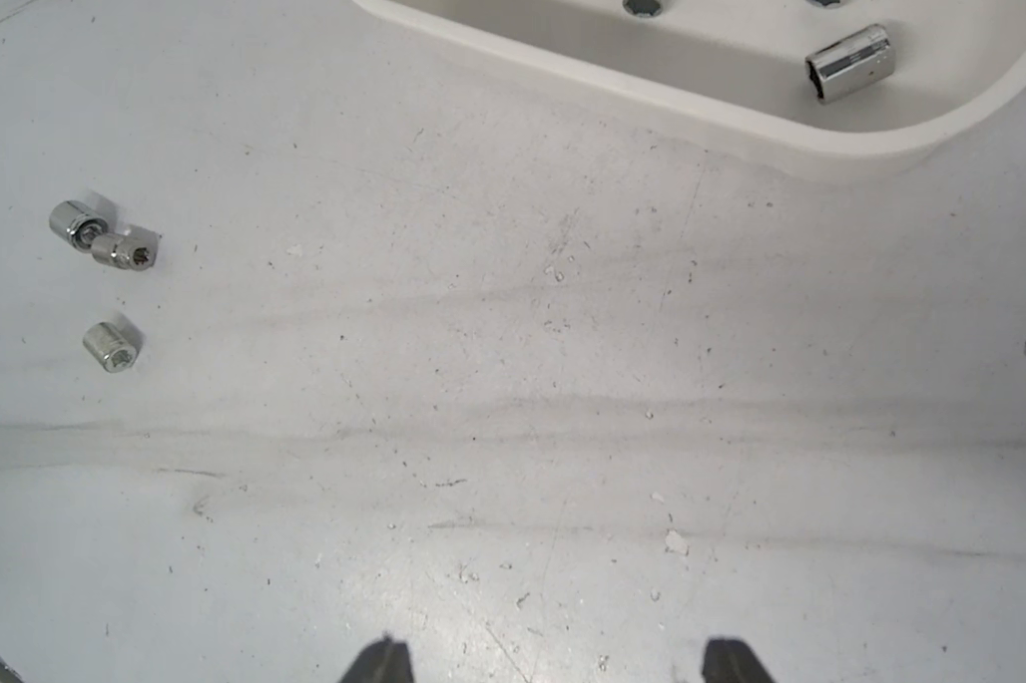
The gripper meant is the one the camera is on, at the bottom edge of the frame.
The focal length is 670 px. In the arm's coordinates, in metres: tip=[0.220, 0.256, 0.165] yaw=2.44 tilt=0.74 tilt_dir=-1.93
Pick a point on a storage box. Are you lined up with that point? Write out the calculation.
Storage box: pixel (661, 98)
Going straight down, the gripper lands at: (688, 546)
Gap right in the image ≈ 0.004 m
Gap up in the image ≈ 0.124 m
Image right, in the arm's axes = (cos(yaw), sin(yaw)) = (cos(2.44), sin(2.44)) = (-0.764, 0.645)
Image up, in the arm's axes = (-sin(yaw), cos(yaw)) = (-0.645, -0.764)
Move = gap right · image right + gap up · image up = 0.004 · (-0.764, 0.645) + 0.124 · (-0.645, -0.764) = (-0.083, -0.092) m
New position = tip + move = (0.220, 0.256) + (-0.083, -0.092) = (0.137, 0.164) m
Length of the move = √((-0.083)² + (-0.092)²) = 0.124 m
Lined up (within 0.02 m)? 0.124 ≥ 0.02, so no
